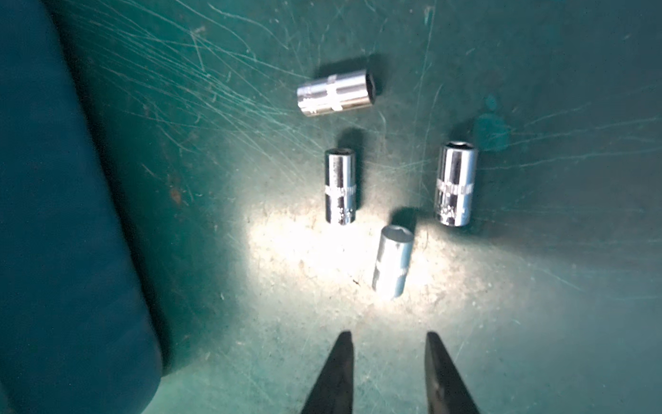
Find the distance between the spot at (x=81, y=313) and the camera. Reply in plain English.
From where the picture was taken, the spot at (x=81, y=313) is about 5.8 inches away.

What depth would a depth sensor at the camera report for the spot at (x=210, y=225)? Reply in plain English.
The spot at (x=210, y=225) has a depth from the camera of 6.3 inches.

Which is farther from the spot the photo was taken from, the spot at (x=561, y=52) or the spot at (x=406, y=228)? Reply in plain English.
Between the spot at (x=561, y=52) and the spot at (x=406, y=228), the greater distance from the camera belongs to the spot at (x=406, y=228).

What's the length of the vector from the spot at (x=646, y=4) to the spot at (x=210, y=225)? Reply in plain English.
As the crow flies, the spot at (x=646, y=4) to the spot at (x=210, y=225) is 7.0 inches.

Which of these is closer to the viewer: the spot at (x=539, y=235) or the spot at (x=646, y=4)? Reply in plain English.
In the comparison between the spot at (x=539, y=235) and the spot at (x=646, y=4), the closer to the camera is the spot at (x=646, y=4).

